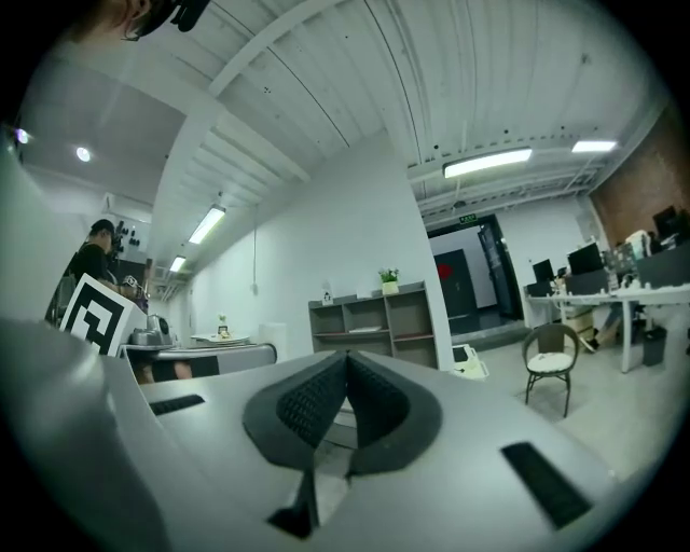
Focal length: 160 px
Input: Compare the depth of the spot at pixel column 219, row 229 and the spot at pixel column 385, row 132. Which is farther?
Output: the spot at pixel column 219, row 229
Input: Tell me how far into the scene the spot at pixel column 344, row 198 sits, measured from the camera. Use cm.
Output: 135 cm
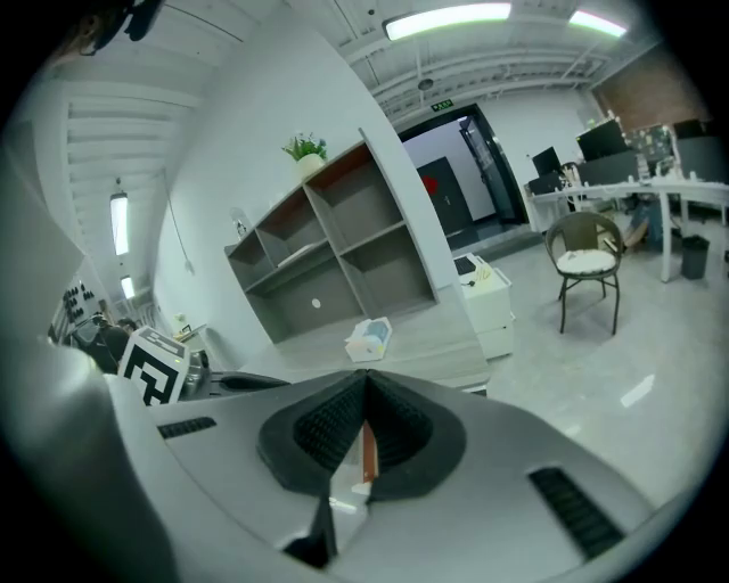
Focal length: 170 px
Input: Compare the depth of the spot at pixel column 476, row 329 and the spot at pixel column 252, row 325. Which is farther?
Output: the spot at pixel column 252, row 325
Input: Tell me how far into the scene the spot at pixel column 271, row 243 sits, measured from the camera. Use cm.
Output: 67 cm
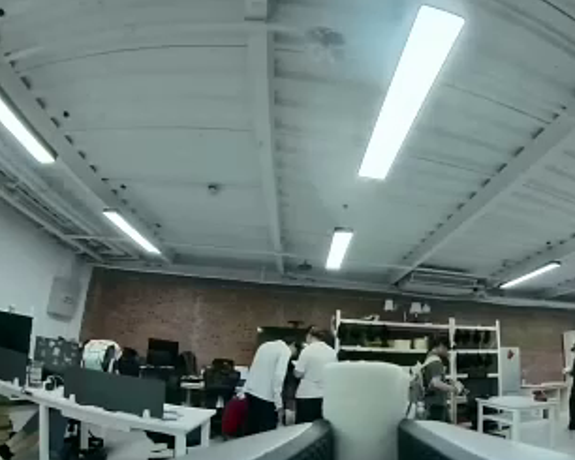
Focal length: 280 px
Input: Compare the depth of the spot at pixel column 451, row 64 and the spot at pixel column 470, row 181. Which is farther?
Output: the spot at pixel column 470, row 181
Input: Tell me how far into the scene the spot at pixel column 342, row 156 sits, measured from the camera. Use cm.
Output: 232 cm
